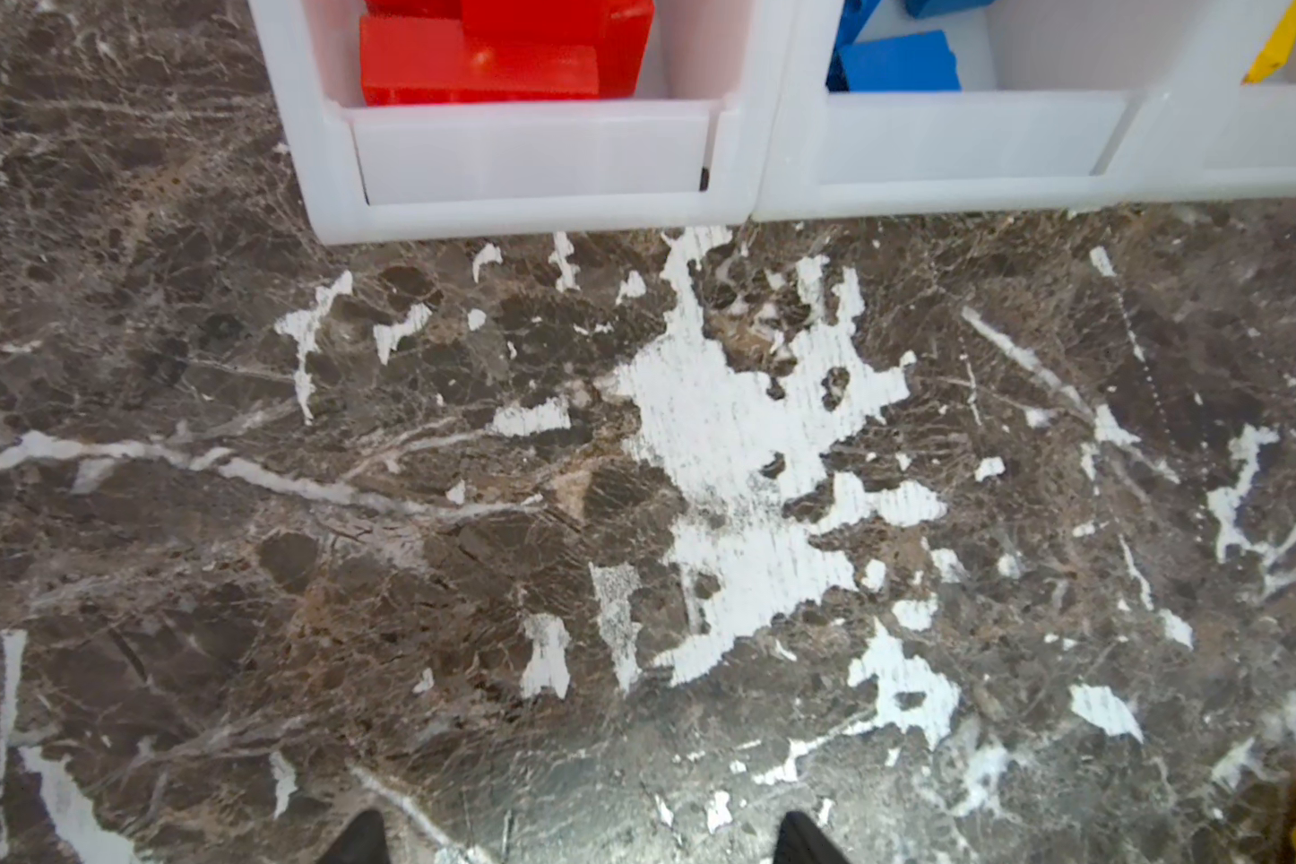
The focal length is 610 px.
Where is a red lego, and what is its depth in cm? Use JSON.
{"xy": [423, 60], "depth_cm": 16.1}
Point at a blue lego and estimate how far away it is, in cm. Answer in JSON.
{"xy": [907, 64], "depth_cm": 19.3}
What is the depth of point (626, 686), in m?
0.183
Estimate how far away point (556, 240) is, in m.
0.195
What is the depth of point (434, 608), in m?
0.179
